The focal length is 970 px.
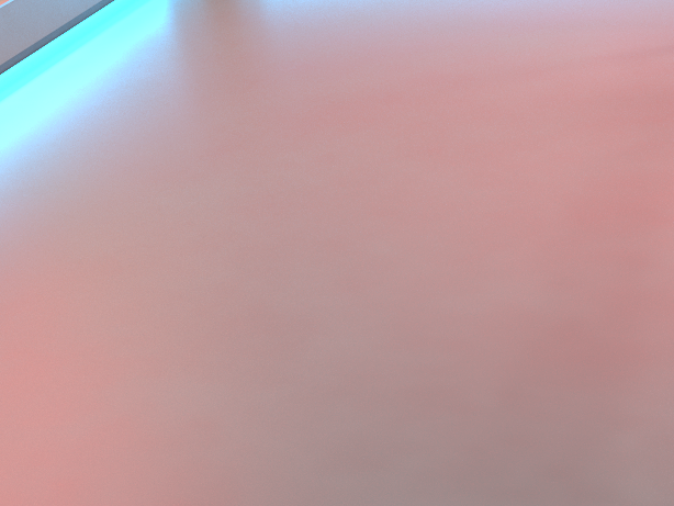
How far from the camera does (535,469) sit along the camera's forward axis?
121 cm

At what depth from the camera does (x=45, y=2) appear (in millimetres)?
2989

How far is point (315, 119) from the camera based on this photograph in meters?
2.28

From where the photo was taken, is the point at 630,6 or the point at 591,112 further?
the point at 630,6

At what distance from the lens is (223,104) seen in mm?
2475

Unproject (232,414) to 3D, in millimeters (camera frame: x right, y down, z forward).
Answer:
(-152, 234, 1401)

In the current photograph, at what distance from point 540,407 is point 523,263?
1.17 feet

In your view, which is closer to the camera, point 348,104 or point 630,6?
point 348,104

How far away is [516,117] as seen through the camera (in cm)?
208

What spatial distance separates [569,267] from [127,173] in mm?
1083

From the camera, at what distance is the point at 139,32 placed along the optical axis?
3192 mm

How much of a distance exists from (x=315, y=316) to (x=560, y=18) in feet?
4.43

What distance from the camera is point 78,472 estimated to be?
135cm

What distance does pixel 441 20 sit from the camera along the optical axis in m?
2.72

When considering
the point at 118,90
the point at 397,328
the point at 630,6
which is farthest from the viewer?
the point at 118,90

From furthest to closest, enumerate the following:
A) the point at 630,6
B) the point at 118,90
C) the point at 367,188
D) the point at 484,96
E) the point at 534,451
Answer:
the point at 118,90 > the point at 630,6 > the point at 484,96 > the point at 367,188 > the point at 534,451

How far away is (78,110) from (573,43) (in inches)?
51.6

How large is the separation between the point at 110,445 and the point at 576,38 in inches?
62.2

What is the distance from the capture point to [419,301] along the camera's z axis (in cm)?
156

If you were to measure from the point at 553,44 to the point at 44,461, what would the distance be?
1.61m

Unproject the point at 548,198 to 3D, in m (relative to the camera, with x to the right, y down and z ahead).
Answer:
(0.38, -0.10, 1.77)

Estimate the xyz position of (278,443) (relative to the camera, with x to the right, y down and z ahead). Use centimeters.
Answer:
(-8, 26, 133)

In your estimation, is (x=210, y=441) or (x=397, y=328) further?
(x=397, y=328)
